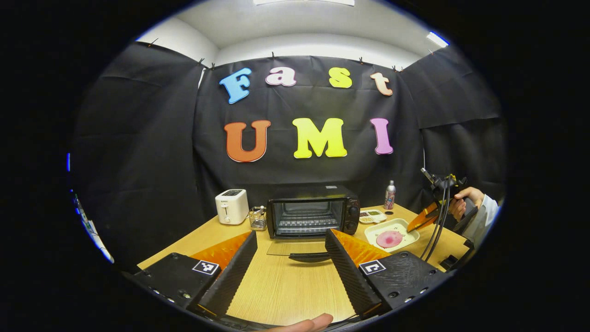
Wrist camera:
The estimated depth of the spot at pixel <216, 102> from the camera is 80.3 centimeters.
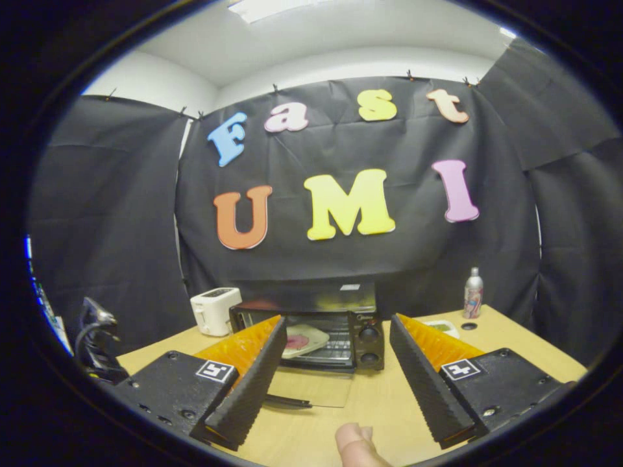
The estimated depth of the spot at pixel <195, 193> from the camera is 96.5 centimeters.
